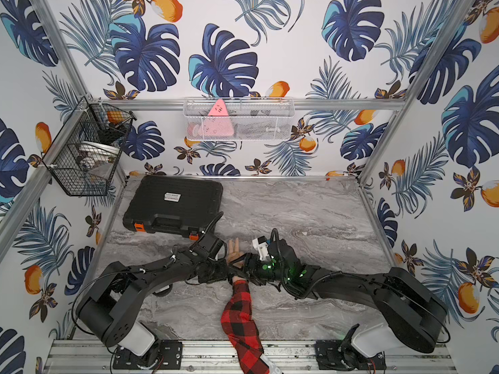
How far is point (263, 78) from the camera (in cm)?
89.7
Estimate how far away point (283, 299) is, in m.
0.872
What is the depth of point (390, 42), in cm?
80.7
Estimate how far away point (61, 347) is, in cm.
79.4
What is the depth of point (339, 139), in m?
1.110
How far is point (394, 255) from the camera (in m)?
1.033
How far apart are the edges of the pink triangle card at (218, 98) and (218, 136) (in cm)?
13.4
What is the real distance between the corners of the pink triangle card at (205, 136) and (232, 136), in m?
0.100
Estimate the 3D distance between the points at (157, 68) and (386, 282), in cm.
91.5
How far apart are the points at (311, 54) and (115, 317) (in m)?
0.930
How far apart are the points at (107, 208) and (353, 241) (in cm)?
107.3
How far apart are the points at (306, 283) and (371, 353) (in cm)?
22.4
